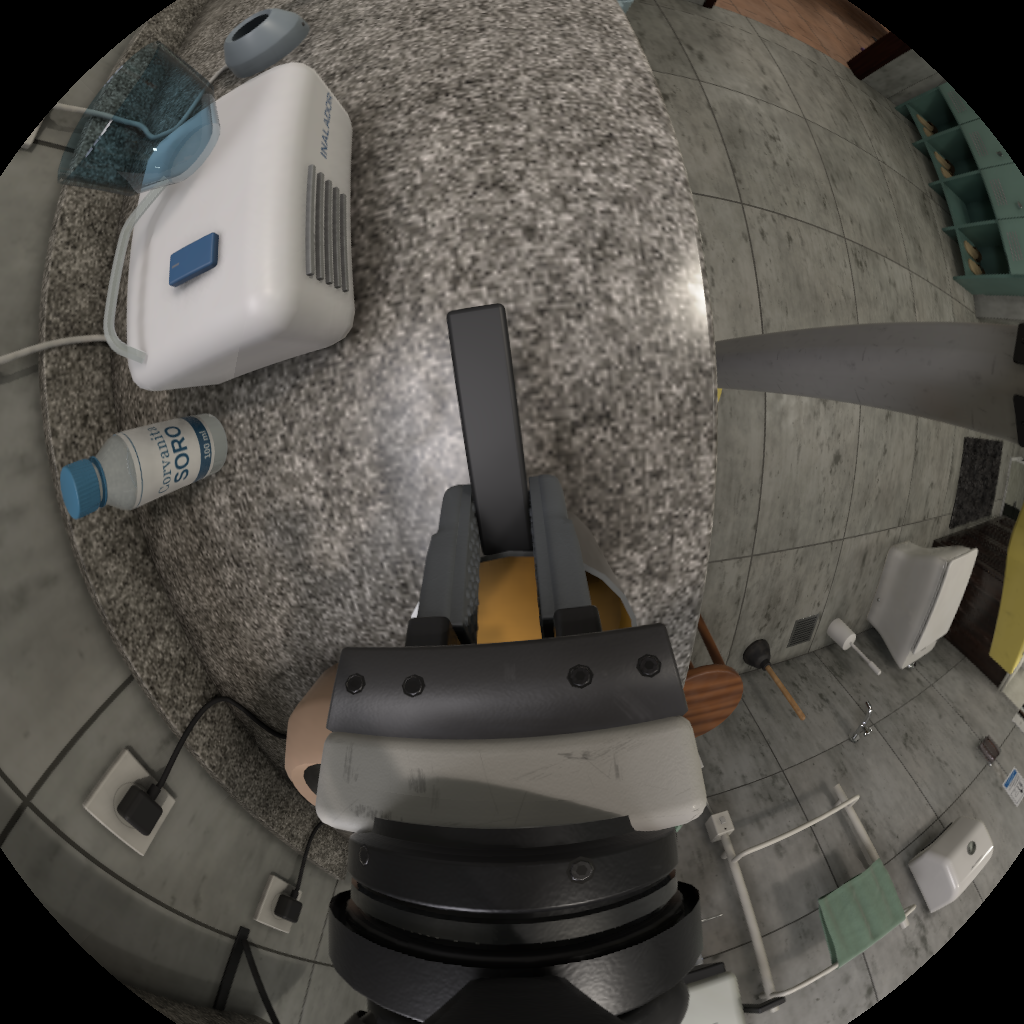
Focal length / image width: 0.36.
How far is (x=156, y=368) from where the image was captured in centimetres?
10.6

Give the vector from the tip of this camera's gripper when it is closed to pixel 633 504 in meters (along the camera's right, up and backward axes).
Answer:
(0.074, -0.001, -0.078)

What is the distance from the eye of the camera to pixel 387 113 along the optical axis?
0.125 m

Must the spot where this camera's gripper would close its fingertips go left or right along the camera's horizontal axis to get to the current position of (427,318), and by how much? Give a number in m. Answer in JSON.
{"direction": "left", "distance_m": 0.042}

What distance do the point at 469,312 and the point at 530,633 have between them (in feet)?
0.423

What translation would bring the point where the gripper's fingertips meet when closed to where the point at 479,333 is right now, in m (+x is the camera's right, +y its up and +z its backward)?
(-0.007, 0.048, 0.030)

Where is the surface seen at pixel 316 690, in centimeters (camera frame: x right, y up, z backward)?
(-14.3, -13.1, -22.2)

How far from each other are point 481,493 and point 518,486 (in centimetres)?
1.2

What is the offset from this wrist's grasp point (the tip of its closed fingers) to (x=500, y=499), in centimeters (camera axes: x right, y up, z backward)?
(-0.1, -0.1, 1.4)

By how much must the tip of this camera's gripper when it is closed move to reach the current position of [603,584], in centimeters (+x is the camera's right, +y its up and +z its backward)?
(4.1, -3.5, -1.8)

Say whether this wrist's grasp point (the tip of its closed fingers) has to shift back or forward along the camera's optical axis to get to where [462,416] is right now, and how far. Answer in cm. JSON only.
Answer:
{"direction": "back", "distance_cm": 2.2}

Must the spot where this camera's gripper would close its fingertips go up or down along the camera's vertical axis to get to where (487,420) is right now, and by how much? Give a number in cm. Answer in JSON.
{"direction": "up", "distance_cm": 2.2}

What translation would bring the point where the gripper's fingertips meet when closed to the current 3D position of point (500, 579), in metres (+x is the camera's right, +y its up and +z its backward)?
(-0.002, -0.033, -0.018)

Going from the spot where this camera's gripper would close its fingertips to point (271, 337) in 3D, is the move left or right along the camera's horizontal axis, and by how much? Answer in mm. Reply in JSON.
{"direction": "left", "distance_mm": 95}

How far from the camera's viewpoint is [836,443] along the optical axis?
0.985 meters

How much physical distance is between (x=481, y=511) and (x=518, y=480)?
0.016 meters

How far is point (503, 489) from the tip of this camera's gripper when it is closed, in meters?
0.015

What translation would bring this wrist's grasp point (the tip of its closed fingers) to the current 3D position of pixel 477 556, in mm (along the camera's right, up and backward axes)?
(-8, -19, 14)

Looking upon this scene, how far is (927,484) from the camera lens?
1.006 metres

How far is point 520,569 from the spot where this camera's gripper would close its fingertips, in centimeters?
3.3
